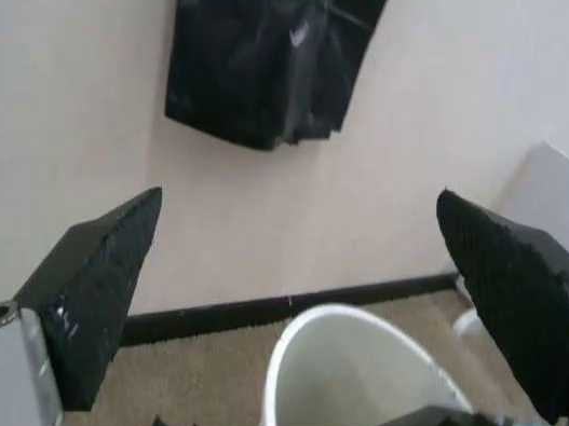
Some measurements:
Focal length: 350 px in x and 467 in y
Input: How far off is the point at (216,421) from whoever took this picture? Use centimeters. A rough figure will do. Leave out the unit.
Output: 58
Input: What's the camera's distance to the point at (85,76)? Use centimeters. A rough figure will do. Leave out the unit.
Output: 38
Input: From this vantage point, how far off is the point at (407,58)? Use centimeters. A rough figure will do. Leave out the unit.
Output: 59
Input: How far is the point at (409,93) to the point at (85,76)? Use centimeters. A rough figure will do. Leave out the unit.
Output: 52
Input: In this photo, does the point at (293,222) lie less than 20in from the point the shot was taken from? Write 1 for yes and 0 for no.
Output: 0
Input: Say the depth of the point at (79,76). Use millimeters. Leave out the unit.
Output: 373
